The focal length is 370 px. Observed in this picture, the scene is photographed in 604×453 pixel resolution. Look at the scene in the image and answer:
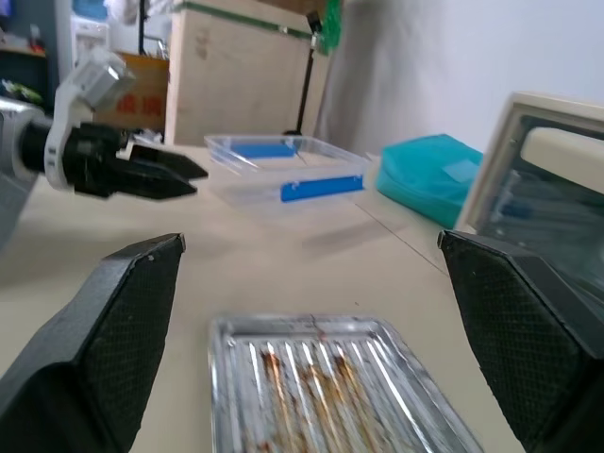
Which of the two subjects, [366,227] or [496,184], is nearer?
[496,184]

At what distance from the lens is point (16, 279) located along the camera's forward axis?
0.875 feet

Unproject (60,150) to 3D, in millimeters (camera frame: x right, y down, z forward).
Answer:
(-180, -56, 280)

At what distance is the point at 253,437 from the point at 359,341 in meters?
0.110

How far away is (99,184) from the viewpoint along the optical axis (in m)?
0.298

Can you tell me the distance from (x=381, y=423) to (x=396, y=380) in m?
0.037

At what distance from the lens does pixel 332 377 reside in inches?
9.33

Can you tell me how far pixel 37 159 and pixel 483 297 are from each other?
1.104 feet

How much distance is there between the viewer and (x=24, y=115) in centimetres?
29.1

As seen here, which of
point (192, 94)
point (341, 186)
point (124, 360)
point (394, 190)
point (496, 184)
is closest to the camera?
point (124, 360)

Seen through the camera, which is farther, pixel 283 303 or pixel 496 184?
pixel 496 184

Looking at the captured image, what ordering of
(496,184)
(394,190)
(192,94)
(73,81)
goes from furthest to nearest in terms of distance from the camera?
(192,94) → (394,190) → (496,184) → (73,81)

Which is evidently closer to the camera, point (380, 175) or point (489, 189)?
point (489, 189)

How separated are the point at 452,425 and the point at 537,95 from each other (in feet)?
0.922

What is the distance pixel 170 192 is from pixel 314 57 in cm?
86.1

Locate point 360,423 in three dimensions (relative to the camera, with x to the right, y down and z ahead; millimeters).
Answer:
(37, 114, 210)

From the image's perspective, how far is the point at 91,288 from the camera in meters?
0.067

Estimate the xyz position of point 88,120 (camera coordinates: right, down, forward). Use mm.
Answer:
(-169, -84, 298)

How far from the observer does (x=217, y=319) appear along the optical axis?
256 mm

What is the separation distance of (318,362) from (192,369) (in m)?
0.081

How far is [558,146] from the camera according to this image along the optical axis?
0.264 meters

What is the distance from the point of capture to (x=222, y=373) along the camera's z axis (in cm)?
21.9

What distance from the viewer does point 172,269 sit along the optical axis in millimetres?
94
